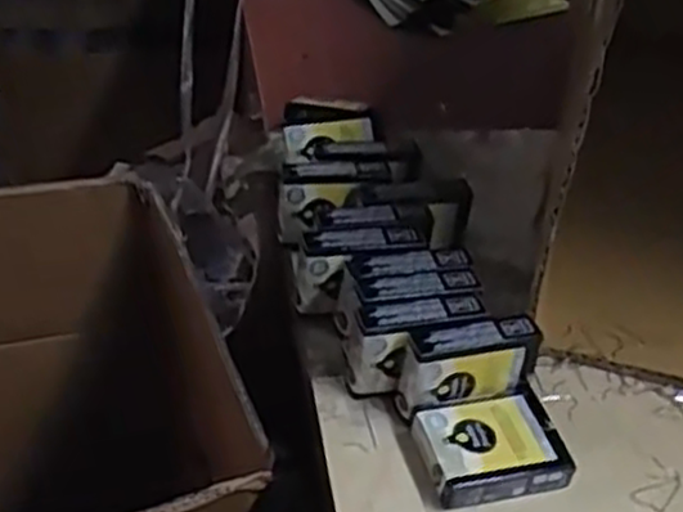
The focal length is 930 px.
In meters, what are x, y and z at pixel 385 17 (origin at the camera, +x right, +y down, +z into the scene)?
(0.041, -0.226, 0.892)

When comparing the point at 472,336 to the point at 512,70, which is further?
the point at 512,70

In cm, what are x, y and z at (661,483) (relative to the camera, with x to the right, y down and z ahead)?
(17.2, 12.2, 49.6)

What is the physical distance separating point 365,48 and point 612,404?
1.675 ft

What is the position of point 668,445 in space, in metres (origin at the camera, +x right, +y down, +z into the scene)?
(0.183, 0.106, 0.518)

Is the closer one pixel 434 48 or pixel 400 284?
pixel 400 284

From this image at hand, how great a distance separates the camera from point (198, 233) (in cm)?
105.0

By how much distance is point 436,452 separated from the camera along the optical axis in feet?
1.554

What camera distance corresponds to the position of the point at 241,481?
20.82 inches

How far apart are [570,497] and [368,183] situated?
0.234 metres

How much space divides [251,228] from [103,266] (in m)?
0.257

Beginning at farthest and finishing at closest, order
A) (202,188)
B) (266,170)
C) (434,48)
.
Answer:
(202,188)
(434,48)
(266,170)

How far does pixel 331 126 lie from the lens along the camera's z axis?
674mm

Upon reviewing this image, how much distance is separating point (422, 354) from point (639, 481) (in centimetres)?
13.7

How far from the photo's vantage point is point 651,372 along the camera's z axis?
21.93 inches

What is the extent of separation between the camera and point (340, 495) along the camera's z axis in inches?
18.93

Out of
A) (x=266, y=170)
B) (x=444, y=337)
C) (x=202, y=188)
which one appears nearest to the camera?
(x=444, y=337)

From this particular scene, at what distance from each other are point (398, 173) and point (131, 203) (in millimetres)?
251

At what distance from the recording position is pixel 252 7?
101.3 cm

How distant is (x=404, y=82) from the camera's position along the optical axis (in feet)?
3.117

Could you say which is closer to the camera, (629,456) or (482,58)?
(629,456)

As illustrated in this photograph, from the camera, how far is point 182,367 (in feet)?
2.674

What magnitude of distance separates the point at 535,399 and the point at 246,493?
0.176 metres
